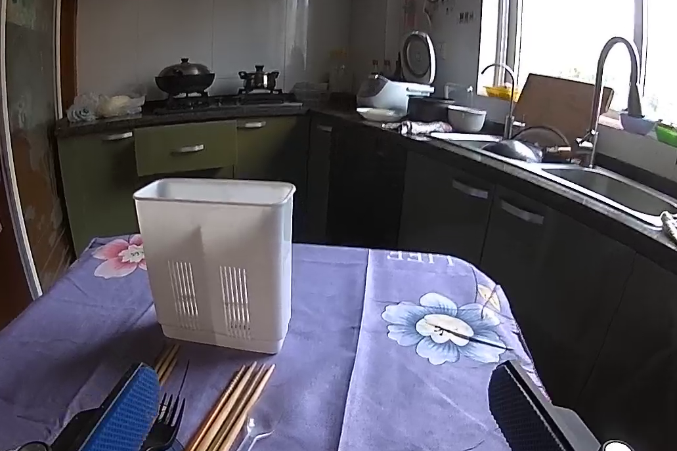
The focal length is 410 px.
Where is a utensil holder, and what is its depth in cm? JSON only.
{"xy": [217, 271], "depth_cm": 35.5}
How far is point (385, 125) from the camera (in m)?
1.368
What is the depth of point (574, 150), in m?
0.996
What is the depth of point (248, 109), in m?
1.841
